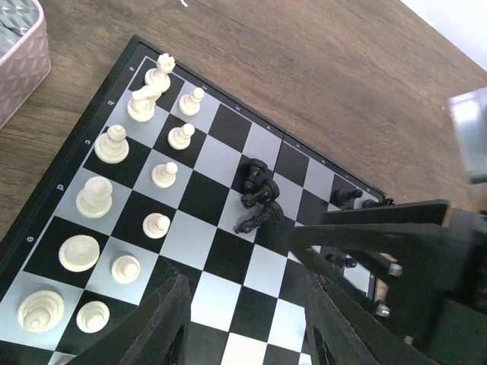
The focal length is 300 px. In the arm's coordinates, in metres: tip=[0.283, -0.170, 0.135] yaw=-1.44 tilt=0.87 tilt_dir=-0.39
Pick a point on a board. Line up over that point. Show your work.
Board: at (204, 199)
Going straight down, the gripper lands at: (160, 284)
Gap right in the picture: about 0.027 m
Gap up in the picture: about 0.057 m
Picture right, in the arm's axes = (cos(yaw), sin(yaw)) = (cos(-1.44), sin(-1.44)) = (0.130, -0.991)
Picture up, in the arm's axes = (-sin(yaw), cos(yaw)) = (0.991, 0.130)
Move = gap right * picture right + gap up * picture up = 0.027 * (0.130, -0.991) + 0.057 * (0.991, 0.130) = (0.060, -0.019) m
Goal = tip + move = (0.283, -0.170) + (0.060, -0.019) = (0.343, -0.189) m
Distance to move = sqrt(0.060^2 + (-0.019)^2) = 0.063 m
Lined up already (within 0.02 m)? 0.063 >= 0.02, so no
